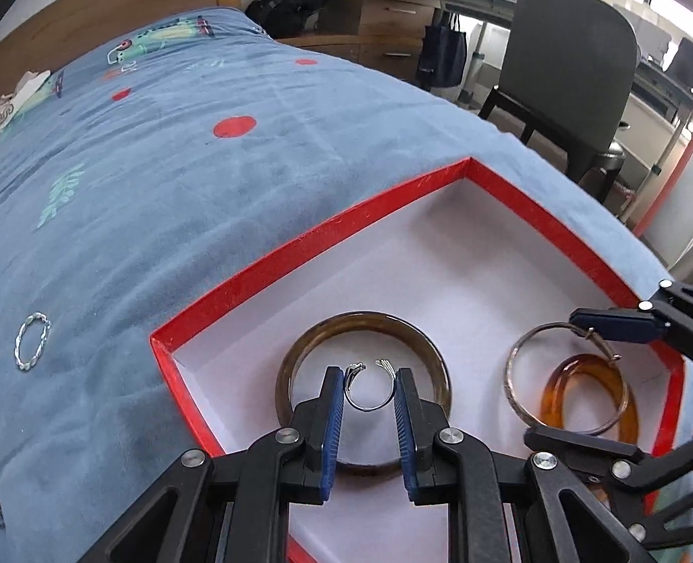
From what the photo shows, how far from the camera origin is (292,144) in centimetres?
23.6

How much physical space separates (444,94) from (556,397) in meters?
1.78

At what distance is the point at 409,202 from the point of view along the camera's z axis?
0.17 metres

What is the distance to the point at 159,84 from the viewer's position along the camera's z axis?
0.38 meters

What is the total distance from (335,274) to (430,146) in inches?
6.44

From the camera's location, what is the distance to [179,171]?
0.706ft

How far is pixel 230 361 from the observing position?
5.09 inches

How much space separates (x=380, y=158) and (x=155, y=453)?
0.23 meters

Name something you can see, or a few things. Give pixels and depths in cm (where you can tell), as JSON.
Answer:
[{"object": "dark chair", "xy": [568, 72], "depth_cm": 52.0}, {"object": "red-rimmed box", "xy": [312, 242], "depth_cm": 13.6}, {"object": "small silver open ring", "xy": [367, 390]}, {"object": "dark brown bangle", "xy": [304, 349]}, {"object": "bedspread", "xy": [162, 197], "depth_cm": 19.4}]

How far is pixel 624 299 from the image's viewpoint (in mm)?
129

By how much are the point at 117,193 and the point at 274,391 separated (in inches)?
8.53

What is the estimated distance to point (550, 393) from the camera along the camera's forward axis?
0.12 metres

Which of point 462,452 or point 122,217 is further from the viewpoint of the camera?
point 122,217

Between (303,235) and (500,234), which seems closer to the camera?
(303,235)

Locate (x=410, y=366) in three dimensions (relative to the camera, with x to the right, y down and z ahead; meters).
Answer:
(0.028, 0.037, 0.131)

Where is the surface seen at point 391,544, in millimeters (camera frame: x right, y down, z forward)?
(16, 102, 87)

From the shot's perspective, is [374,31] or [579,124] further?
[374,31]

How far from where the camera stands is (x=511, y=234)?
7.04 inches
